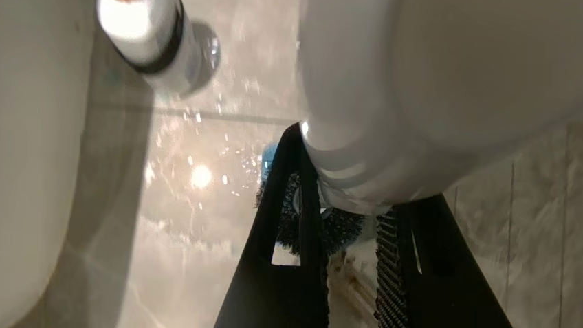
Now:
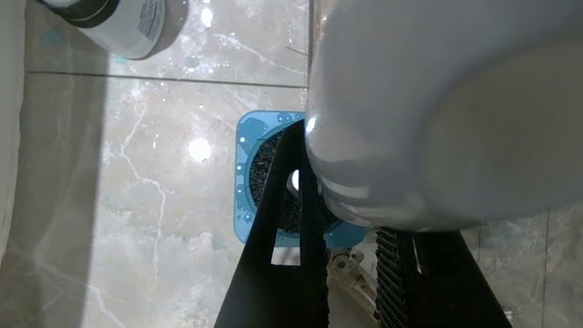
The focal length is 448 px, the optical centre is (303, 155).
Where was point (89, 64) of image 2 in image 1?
[138, 102]
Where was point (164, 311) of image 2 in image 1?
[189, 305]
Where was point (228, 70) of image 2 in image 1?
[250, 109]
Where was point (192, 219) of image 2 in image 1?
[216, 229]
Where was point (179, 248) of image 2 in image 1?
[204, 253]
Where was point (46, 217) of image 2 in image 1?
[96, 224]
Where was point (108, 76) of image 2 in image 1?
[154, 112]
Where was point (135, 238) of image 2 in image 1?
[168, 243]
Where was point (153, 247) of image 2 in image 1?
[182, 251]
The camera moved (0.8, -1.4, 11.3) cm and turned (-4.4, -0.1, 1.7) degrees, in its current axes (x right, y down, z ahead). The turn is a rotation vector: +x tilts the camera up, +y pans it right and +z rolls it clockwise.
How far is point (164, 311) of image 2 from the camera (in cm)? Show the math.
Match in image 1: (189, 305)
Lens distortion: small
Corrected for the turn = (189, 305) rotated by (4.4, 0.1, -1.7) degrees = (196, 271)
Shift in y = 271 - 311 = -40 px
Pixels from centre = 271 - 155 = 116 px
Depth = (focal length × move down - pixels from centre × move ahead) / shift = (448 × (-1.4) - 116 × 11.3) / (-40) = (-627.2 - 1310.8) / (-40) = -1938 / (-40) = 48.5 cm
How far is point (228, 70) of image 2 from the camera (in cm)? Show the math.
Match in image 1: (250, 109)
Lens distortion: small
Corrected for the turn = (250, 109) rotated by (4.4, 0.1, -1.7) degrees = (248, 76)
Shift in x = 248 - 228 = 20 px
Pixels from centre = 248 - 303 = -55 px
Depth = (focal length × move right - pixels from centre × move ahead) / shift = (448 × 0.8 - (-55) × 11.3) / 20 = (358.4 - (-621.5)) / 20 = 979.9 / 20 = 49.0 cm
